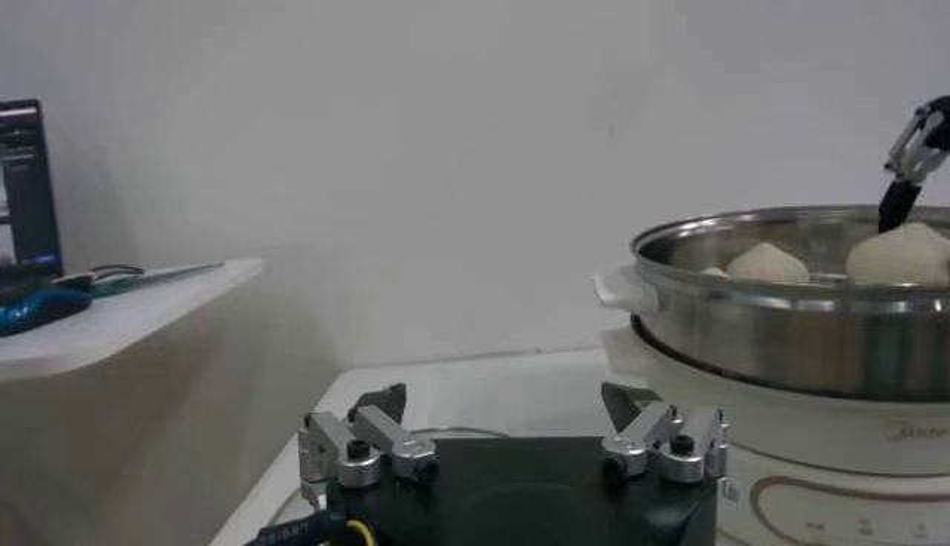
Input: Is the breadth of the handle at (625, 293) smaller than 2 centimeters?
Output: Nope
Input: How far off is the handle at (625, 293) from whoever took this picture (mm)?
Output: 397
